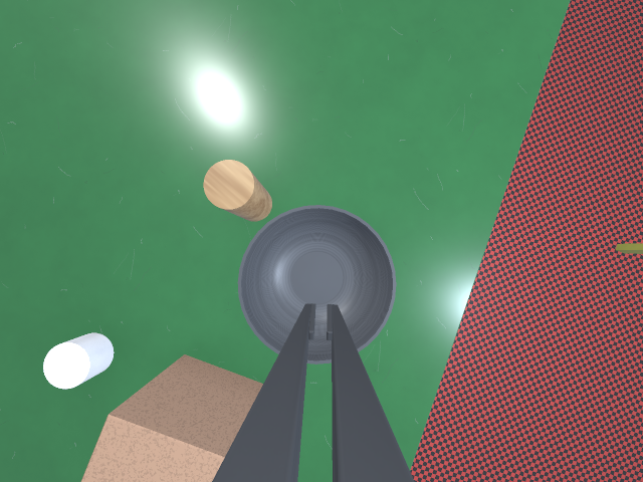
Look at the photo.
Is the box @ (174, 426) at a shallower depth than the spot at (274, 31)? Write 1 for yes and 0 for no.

1

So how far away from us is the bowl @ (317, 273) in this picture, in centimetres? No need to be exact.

It's 27 centimetres away.

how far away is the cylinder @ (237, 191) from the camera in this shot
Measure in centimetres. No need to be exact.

Roughly 19 centimetres.

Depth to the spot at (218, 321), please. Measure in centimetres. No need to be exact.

27 centimetres.

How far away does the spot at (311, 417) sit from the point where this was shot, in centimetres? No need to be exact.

Depth: 27 centimetres.

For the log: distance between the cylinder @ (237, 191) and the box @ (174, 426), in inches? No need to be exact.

Somewhere around 7 inches.

